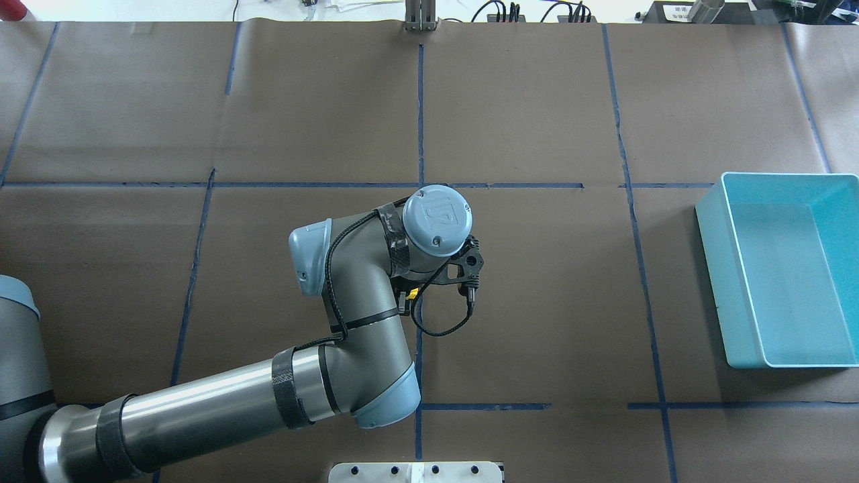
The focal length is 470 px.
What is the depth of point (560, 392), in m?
0.766
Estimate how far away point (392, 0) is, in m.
1.203
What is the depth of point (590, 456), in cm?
73.4
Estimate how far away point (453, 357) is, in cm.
78.6
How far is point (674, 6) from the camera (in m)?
1.110
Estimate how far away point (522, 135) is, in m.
0.937
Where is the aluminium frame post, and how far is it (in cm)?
(413, 11), 98.4 cm
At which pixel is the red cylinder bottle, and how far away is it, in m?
(10, 10), 1.141 m
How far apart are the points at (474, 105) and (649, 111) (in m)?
0.359
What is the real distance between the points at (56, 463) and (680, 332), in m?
0.856
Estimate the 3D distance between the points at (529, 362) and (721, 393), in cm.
31.5
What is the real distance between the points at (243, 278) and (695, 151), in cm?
89.7
